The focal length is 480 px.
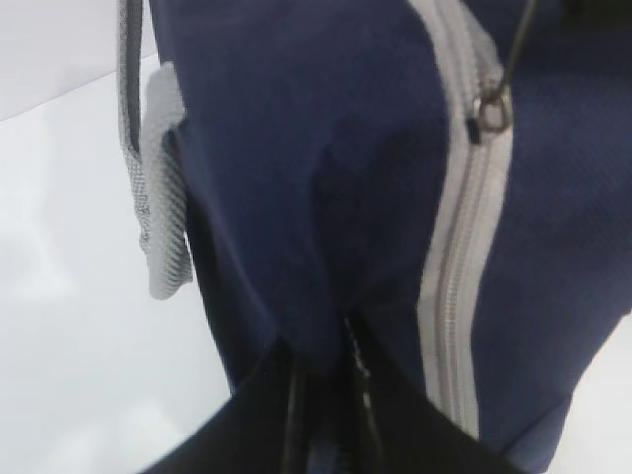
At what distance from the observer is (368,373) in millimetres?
88

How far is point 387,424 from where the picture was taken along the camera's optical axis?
7.3cm

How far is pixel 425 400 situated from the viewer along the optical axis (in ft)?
0.26

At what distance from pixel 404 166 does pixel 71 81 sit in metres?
0.39

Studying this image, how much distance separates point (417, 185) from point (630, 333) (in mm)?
245

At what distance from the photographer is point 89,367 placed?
27.7cm

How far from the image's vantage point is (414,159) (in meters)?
0.10

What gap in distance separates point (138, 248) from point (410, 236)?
253 mm

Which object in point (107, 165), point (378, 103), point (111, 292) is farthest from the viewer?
point (107, 165)

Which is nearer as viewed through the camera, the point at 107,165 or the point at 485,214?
the point at 485,214

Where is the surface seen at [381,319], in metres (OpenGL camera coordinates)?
(0.015, -0.023, -0.114)

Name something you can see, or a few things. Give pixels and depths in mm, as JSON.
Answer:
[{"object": "zipper", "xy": [464, 256], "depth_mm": 103}]

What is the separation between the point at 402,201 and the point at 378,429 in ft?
0.16

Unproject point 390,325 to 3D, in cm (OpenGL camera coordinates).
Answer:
(1.8, -2.5, -11.5)

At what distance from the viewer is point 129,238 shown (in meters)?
0.32

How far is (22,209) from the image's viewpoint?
0.34 metres

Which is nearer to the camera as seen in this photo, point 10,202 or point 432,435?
point 432,435

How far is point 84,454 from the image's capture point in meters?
0.25
